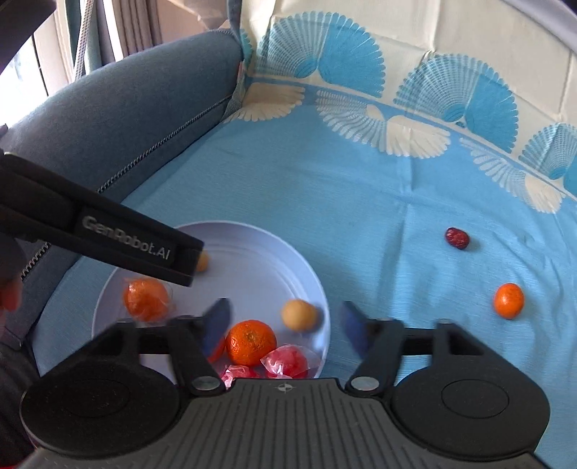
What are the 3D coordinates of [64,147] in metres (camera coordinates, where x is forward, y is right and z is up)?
(0.207, -0.243, 0.104)

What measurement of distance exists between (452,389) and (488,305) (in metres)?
0.24

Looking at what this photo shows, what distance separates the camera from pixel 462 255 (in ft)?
0.86

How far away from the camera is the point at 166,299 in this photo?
0.20 meters

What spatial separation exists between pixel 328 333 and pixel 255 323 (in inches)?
2.10

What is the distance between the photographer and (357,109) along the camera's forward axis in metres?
0.46

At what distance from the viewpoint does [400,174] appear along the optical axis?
0.35 m

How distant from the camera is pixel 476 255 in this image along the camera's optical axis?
0.26 m

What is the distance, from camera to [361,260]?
0.26 m

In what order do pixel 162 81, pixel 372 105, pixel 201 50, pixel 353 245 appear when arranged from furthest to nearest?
pixel 372 105 → pixel 201 50 → pixel 162 81 → pixel 353 245

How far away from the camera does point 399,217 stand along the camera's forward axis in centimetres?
29.8

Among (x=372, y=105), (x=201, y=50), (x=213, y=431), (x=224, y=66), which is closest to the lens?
(x=213, y=431)

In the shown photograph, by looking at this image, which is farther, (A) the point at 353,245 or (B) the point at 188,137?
(B) the point at 188,137

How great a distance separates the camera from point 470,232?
0.921 feet

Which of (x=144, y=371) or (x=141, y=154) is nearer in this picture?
(x=144, y=371)

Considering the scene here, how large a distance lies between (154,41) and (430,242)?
3.317 feet

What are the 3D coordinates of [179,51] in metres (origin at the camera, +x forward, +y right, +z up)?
(0.349, -0.183, 0.325)

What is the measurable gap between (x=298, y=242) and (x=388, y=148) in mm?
242

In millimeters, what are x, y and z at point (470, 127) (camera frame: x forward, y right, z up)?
(404, 359, 223)

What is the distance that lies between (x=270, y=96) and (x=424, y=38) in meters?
0.33

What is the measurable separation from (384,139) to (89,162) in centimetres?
43.3

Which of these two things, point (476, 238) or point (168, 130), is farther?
point (168, 130)

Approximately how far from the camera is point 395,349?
7.2cm
